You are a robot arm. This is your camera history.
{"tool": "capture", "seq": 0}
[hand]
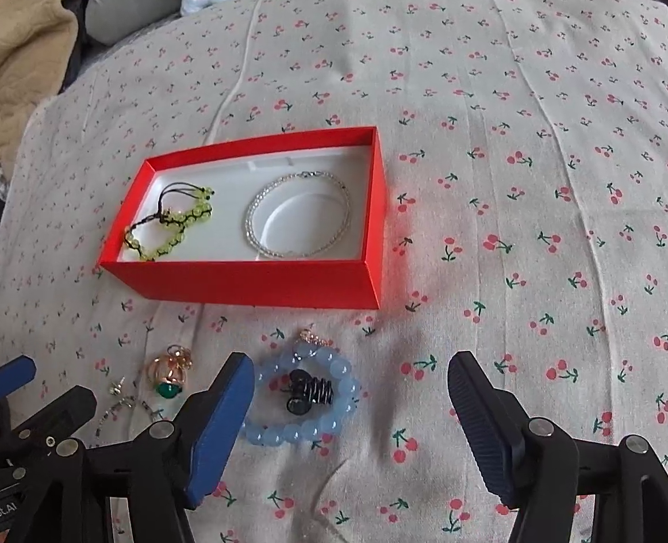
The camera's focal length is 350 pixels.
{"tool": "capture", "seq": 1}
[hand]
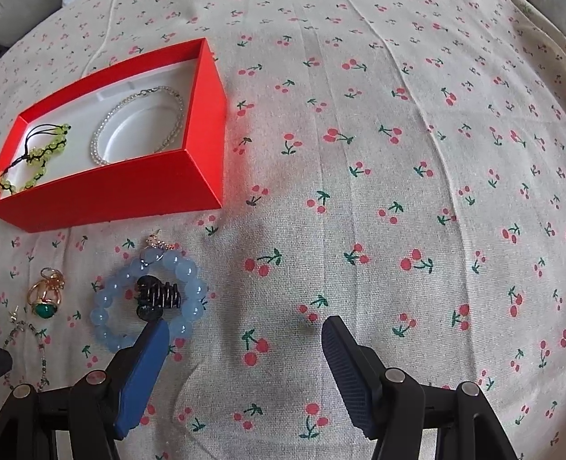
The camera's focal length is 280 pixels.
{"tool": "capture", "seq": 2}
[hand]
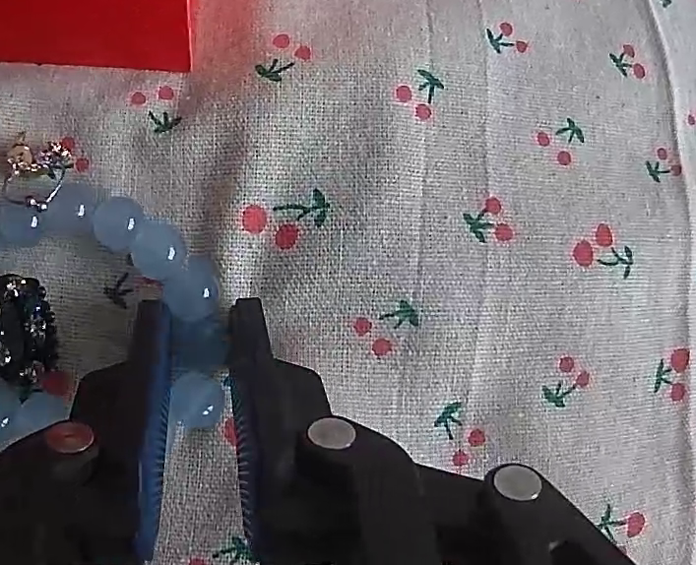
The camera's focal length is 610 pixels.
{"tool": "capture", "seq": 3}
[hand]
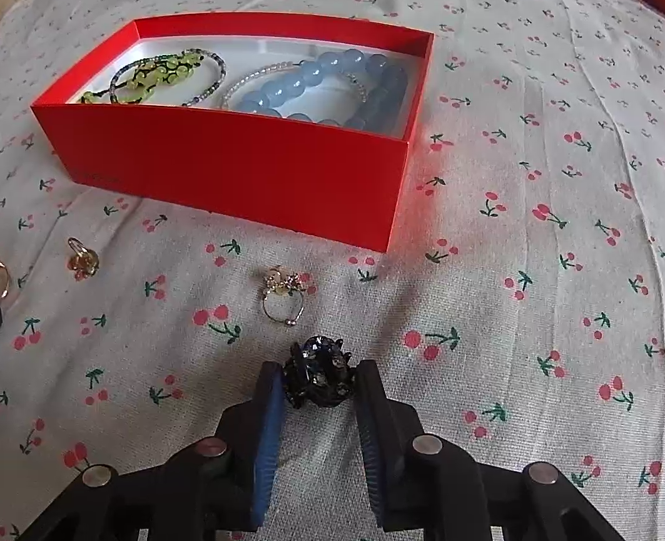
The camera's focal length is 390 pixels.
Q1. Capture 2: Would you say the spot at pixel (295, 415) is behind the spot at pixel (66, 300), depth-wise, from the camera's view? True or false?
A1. False

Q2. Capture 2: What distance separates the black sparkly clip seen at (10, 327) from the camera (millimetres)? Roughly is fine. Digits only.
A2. 110

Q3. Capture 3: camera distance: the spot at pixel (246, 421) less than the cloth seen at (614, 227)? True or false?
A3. True

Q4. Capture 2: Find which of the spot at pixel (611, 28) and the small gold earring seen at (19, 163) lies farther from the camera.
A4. spot at pixel (611, 28)

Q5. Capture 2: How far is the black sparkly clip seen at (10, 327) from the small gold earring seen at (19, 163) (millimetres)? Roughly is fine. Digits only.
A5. 39

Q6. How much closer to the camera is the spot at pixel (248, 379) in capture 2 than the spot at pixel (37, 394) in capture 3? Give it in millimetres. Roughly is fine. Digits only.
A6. 23

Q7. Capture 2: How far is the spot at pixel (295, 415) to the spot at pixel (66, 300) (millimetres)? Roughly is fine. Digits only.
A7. 64

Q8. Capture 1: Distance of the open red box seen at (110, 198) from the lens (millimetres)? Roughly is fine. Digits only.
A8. 129

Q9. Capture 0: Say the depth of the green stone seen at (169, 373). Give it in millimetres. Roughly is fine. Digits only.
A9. 209

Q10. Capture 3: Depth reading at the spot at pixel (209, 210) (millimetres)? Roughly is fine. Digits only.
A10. 163

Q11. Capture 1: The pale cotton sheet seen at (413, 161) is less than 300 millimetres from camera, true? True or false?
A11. True

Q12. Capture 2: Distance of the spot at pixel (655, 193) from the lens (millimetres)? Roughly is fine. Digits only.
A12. 148

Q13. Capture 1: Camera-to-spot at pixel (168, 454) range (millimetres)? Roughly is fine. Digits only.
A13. 99

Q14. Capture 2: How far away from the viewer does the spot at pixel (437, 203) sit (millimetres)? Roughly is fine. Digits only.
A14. 134

